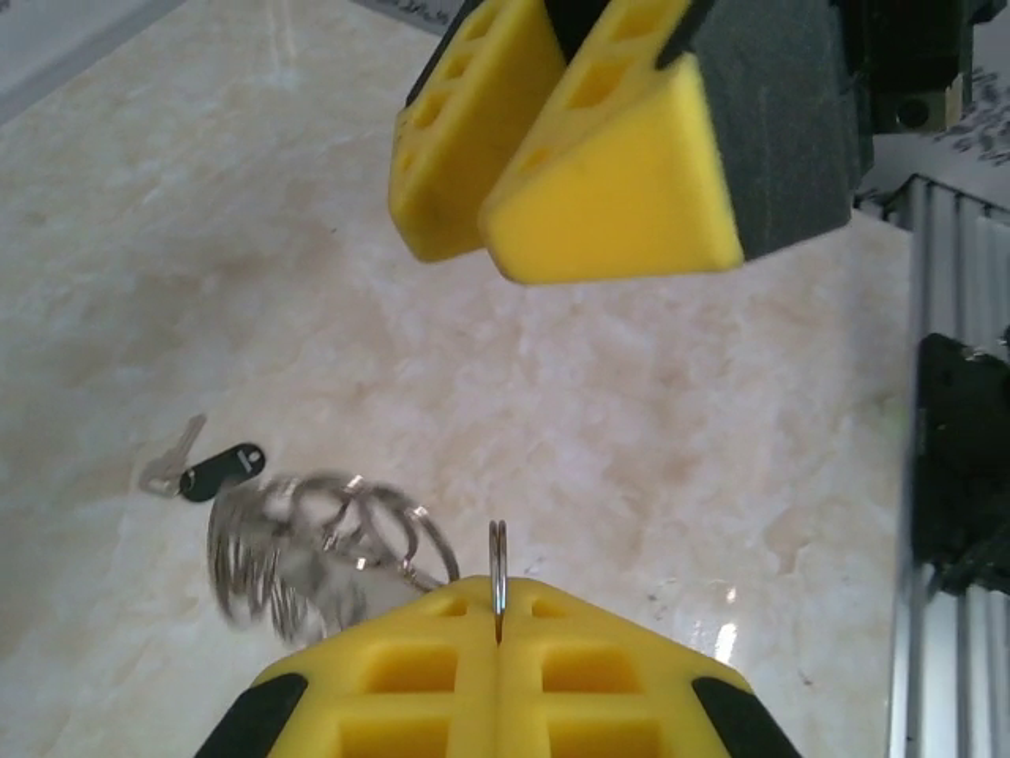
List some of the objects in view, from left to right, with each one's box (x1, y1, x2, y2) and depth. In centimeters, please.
1. silver key: [139, 414, 207, 497], 34.9 cm
2. black key tag: [180, 442, 267, 502], 34.8 cm
3. aluminum profile rail: [863, 177, 1010, 758], 35.4 cm

